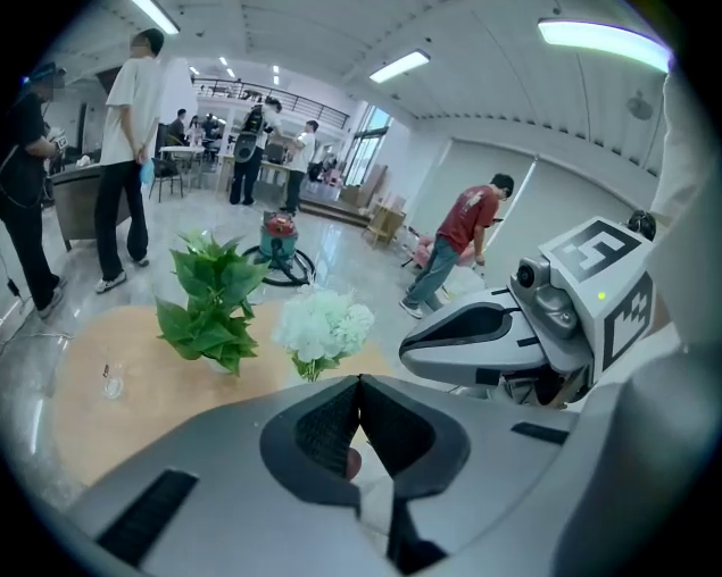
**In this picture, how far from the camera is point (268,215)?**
About 4 ft.

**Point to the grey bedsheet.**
I'd need a view that shows the grey bedsheet, and this one doesn't.

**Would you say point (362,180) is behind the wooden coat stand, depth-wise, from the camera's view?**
I'd need a view that shows the wooden coat stand, and this one doesn't.

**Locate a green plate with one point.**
The camera can't see the green plate from here.

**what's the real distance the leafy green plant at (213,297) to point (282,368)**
About 1 ft.

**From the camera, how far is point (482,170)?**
About 7 ft.

